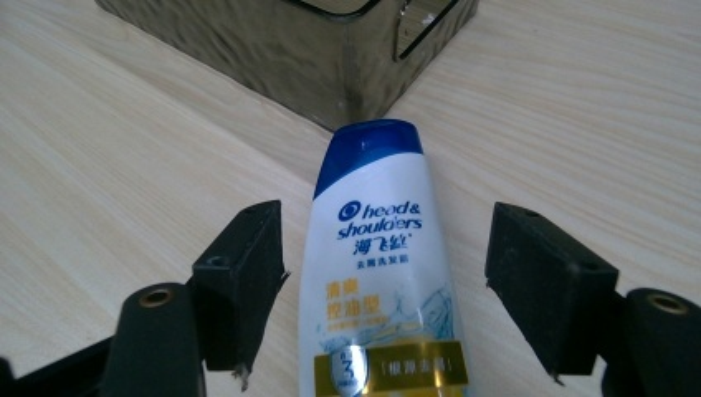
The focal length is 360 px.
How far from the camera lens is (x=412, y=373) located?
0.111m

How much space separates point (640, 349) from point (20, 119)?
12.50 inches

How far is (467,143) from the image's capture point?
19.8 cm

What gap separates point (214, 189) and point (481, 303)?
14.5cm

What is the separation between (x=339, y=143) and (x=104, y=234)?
0.428 ft

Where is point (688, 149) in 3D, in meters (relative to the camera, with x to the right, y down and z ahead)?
(0.177, -0.025, 0.187)

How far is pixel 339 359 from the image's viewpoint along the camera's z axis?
0.117 meters

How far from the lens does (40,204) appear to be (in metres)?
0.196

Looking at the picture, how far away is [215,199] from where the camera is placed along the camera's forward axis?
19.0cm

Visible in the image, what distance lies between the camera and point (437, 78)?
0.223 meters

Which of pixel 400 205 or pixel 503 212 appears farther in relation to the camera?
pixel 400 205

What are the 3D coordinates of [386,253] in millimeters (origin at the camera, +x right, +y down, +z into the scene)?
(13, 20, 131)

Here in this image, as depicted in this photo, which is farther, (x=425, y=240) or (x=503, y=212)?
(x=425, y=240)

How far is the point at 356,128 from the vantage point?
6.61 inches

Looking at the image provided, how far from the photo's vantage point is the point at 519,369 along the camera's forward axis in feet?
0.466

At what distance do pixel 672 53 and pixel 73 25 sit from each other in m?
0.418

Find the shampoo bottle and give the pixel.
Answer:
(376, 265)

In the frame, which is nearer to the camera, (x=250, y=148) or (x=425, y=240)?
(x=425, y=240)
